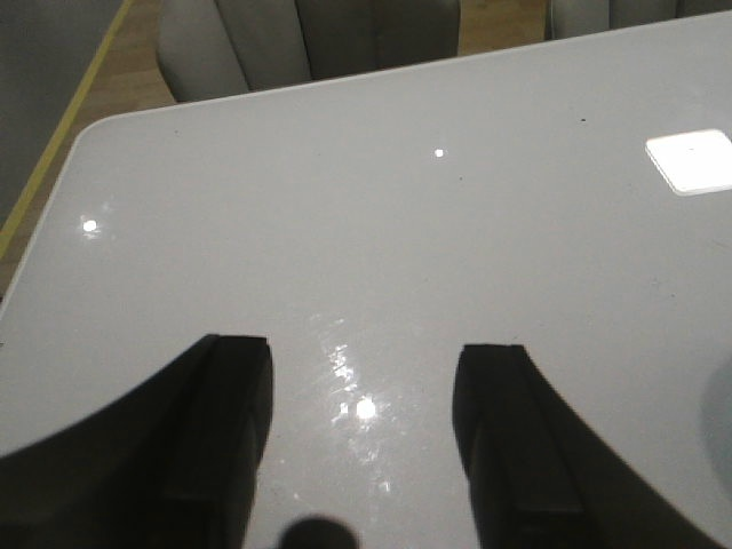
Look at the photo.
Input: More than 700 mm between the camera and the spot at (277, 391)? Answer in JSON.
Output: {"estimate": false}
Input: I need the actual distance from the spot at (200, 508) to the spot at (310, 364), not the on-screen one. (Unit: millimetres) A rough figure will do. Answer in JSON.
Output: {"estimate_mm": 391}
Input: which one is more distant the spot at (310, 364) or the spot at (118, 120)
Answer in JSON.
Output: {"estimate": "spot at (118, 120)"}
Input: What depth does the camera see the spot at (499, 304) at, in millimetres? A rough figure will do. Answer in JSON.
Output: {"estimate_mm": 475}
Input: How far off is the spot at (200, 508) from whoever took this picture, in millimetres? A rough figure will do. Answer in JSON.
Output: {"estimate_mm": 76}
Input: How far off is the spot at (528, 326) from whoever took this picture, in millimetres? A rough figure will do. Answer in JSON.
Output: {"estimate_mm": 456}
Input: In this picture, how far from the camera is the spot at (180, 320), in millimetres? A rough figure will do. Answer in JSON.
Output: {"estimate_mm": 513}
